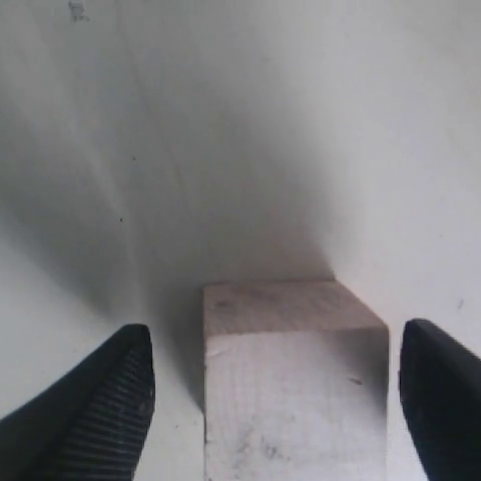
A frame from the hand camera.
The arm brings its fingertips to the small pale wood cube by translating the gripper 4 mm right, 14 mm up and 16 mm back.
